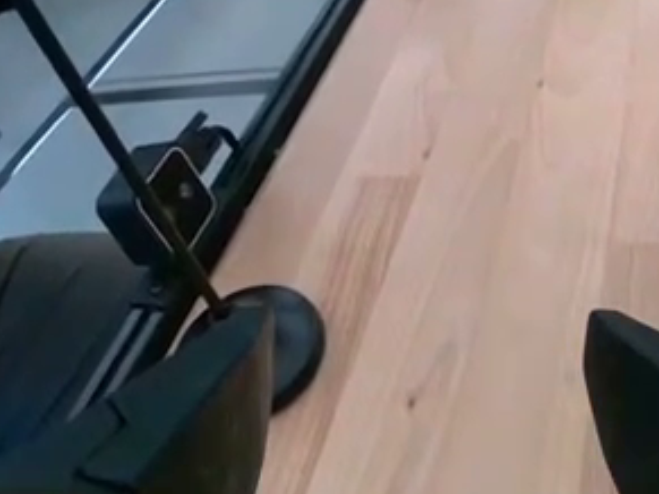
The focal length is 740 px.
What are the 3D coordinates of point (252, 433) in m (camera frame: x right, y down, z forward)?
(-0.009, 0.023, 0.093)

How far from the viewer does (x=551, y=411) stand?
25.8 cm

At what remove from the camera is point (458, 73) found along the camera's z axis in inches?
16.43

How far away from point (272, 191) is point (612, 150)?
175 millimetres

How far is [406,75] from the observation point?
0.435m

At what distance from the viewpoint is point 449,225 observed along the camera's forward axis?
337mm

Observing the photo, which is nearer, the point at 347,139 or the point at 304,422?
the point at 304,422

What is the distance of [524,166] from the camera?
1.139ft

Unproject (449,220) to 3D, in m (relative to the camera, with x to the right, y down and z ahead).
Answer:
(0.056, -0.012, 0.338)

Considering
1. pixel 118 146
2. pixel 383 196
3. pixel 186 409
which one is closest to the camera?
pixel 186 409

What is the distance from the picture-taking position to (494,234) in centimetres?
32.3

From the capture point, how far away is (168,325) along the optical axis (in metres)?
0.354

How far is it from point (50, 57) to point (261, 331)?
159 mm

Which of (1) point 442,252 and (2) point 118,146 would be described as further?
(1) point 442,252

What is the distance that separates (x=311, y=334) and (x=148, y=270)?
109 mm

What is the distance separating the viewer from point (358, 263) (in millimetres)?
340

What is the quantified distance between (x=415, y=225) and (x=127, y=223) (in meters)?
0.133

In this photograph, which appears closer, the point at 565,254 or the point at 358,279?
the point at 565,254

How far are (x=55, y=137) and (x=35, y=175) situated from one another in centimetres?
17.1

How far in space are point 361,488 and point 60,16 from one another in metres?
3.060

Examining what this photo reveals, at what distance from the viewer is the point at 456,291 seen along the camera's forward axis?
0.310 metres

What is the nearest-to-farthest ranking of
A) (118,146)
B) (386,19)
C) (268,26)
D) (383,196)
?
(118,146) → (383,196) → (386,19) → (268,26)

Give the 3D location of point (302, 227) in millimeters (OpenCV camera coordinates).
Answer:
(-13, -10, 372)
